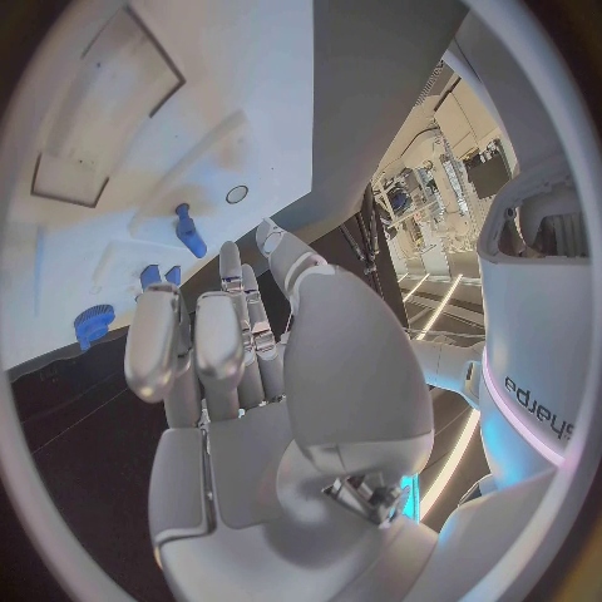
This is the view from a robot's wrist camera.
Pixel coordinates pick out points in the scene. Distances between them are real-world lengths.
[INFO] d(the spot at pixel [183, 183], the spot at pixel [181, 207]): 0.018 metres.
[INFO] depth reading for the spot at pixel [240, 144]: 0.094 metres.
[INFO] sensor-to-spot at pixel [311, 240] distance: 0.588 metres.
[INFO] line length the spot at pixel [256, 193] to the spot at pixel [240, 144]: 0.065 metres.
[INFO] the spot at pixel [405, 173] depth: 2.294 metres.
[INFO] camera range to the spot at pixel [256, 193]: 0.158 metres.
